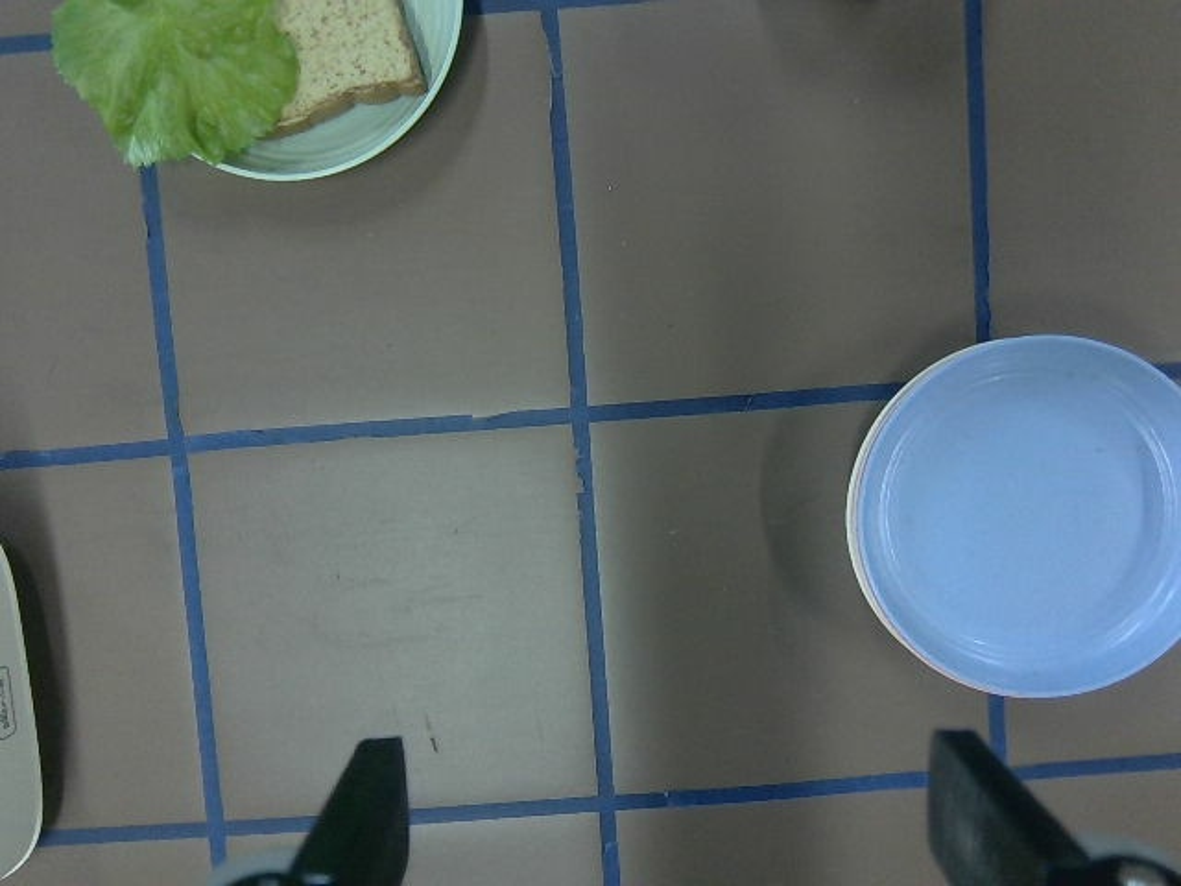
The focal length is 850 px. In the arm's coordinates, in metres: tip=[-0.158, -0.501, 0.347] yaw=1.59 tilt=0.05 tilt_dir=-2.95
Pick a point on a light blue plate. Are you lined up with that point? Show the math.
Light blue plate: pixel (1015, 521)
Going straight down, the gripper lands at: (621, 505)
Offset right in the image ≈ 0.235 m
Offset up in the image ≈ -0.011 m
Image right, in the arm's axes = (cos(yaw), sin(yaw)) = (cos(1.59), sin(1.59)) = (-0.019, 1.000)
Image up, in the arm's axes = (-sin(yaw), cos(yaw)) = (-1.000, -0.019)
Move = offset right × image right + offset up × image up = 0.235 × (-0.019, 1.000) + (-0.011) × (-1.000, -0.019) = (0.007, 0.235) m
Target = tip + move = (-0.158, -0.501) + (0.007, 0.235) = (-0.151, -0.266) m
Length of the move = √(0.007² + 0.235²) = 0.235 m
Lined up (within 0.02 m)? 0.235 ≥ 0.02, so no
